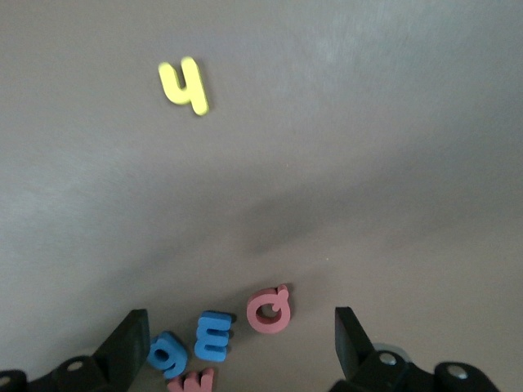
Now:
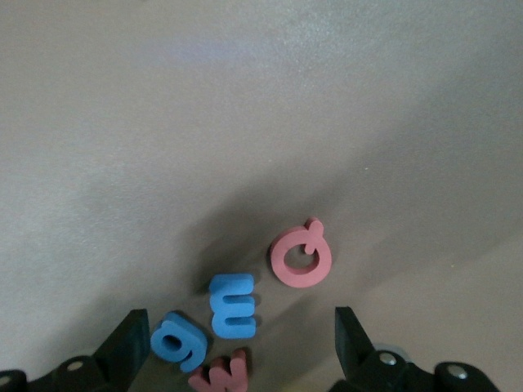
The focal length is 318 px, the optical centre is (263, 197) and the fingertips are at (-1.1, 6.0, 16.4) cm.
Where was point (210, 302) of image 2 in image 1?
[196, 331]
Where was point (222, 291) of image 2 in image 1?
[207, 324]
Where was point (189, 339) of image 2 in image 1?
[175, 354]
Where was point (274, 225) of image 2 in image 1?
[254, 285]
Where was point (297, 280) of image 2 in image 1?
[262, 327]
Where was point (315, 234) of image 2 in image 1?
[281, 298]
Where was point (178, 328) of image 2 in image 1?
[168, 345]
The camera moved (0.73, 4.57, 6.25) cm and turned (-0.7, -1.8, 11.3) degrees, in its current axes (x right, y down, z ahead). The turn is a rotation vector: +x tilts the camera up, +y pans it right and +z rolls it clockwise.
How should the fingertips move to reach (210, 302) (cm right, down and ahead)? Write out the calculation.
In image 1: (196, 331)
Lens distortion: small
With the camera's turn undone = (196, 331) rotated by (0.7, 1.8, -11.3) degrees = (233, 335)
Shift in y = 335 - 302 = 33 px
Pixels from centre = 335 - 197 = 138 px
Depth = (focal length * move down - pixels from centre * move ahead) / shift = (318 * 4.57 - 138 * 6.25) / 33 = (1453.26 - 862.5) / 33 = 590.76 / 33 = 17.9 cm
Right of the camera = (x - centre x) * depth / focal length = (210 - 263) * 17.9 / 318 = -3.0 cm
Down from the camera = (y - centre y) * depth / focal length = (302 - 197) * 17.9 / 318 = 5.9 cm
Offset = (right, down, depth) - fingertips = (-3.0, 5.9, 17.9) - (-1.1, 6.0, 16.4) = (-1.9, -0.1, 1.5) cm
Is that point where the fingertips would close? maybe
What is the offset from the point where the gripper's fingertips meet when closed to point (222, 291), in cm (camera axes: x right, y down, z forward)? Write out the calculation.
In image 1: (207, 324)
Lens distortion: small
With the camera's turn undone = (207, 324) rotated by (0.7, 1.8, -11.3) degrees = (243, 327)
Shift in y = 327 - 291 = 36 px
Pixels from centre = 327 - 197 = 130 px
Depth = (focal length * move down - pixels from centre * move ahead) / shift = (318 * 4.57 - 130 * 6.25) / 36 = (1453.26 - 812.5) / 36 = 640.76 / 36 = 17.8 cm
Right of the camera = (x - centre x) * depth / focal length = (222 - 263) * 17.8 / 318 = -2.3 cm
Down from the camera = (y - centre y) * depth / focal length = (291 - 197) * 17.8 / 318 = 5.3 cm
Offset = (right, down, depth) - fingertips = (-2.3, 5.3, 17.8) - (-1.1, 6.0, 16.4) = (-1.2, -0.7, 1.4) cm
Is that point where the fingertips would close? maybe
